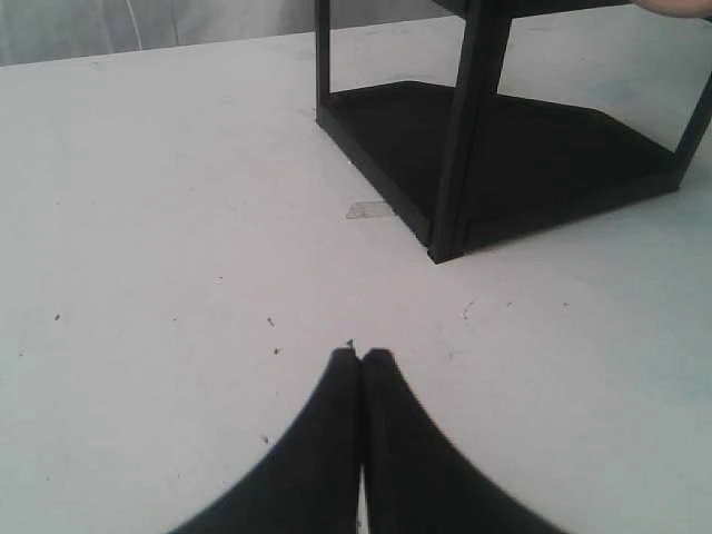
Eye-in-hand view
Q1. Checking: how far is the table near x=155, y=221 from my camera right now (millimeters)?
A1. Approximately 444mm.

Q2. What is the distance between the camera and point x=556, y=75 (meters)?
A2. Estimated at 0.714m.

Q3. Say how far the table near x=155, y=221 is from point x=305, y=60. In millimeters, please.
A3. Roughly 393mm in a straight line.

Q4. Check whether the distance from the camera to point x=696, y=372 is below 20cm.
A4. No.

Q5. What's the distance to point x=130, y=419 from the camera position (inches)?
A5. It's 11.5in away.

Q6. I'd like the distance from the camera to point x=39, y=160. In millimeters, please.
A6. It's about 516mm away.

